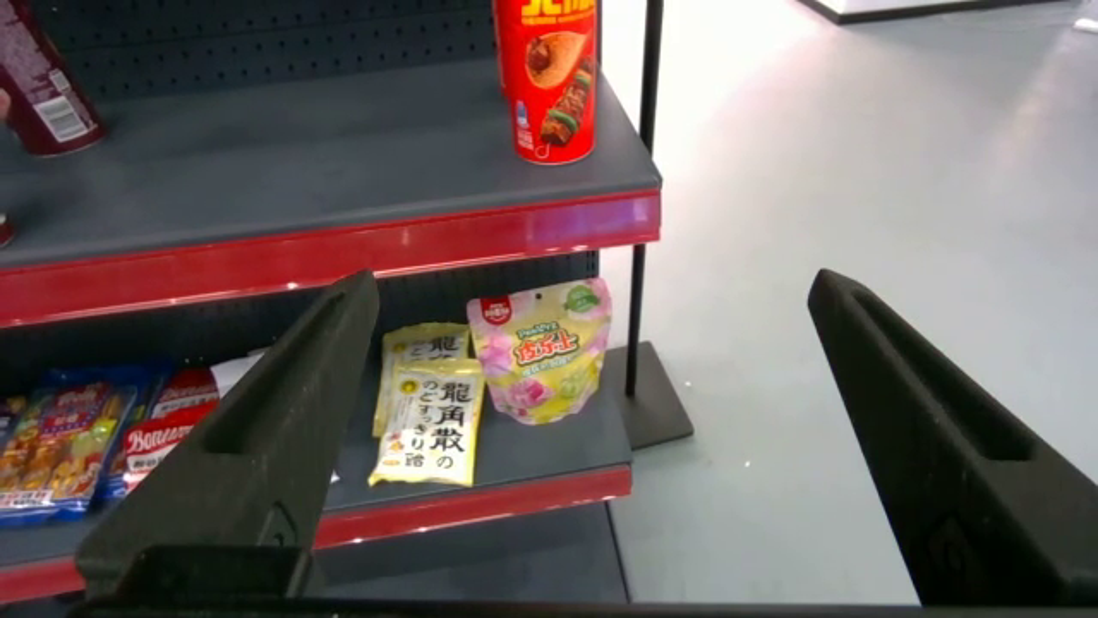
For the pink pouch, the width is 6.4 inches.
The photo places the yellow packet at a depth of 31.6 inches.
